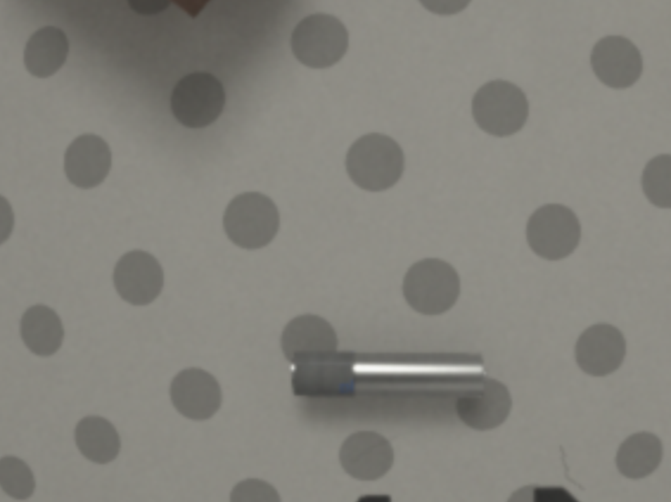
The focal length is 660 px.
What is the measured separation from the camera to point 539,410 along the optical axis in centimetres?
15.6

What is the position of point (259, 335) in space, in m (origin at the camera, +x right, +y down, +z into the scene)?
(-0.019, 0.020, 0.159)

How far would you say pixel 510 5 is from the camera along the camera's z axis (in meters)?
0.149

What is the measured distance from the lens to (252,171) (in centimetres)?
15.6

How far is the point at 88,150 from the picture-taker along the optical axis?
0.522 ft

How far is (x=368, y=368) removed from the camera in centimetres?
14.8

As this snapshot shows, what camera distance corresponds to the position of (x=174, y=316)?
0.161 metres

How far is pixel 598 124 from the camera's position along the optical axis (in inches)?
5.88

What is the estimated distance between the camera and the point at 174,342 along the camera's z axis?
161mm
